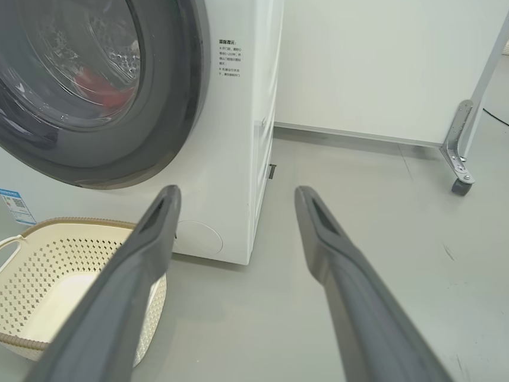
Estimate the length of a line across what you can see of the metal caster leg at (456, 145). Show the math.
Real span ≈ 23.5 cm
Endpoints: (456, 113), (457, 194)
Span in pixels = √((457 - 456)² + (194 - 113)²) = 81 px
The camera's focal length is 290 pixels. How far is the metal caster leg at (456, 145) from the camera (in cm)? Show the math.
Depth = focal length × real span / span in pixels = 290 × 23.5 / 81 = 84.1 cm
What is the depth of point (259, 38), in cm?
34.5
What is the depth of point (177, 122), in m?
0.378
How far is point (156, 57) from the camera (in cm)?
34.9
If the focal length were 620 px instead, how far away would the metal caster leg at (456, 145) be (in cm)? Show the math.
Depth = focal length × real span / span in pixels = 620 × 23.5 / 81 = 179.9 cm
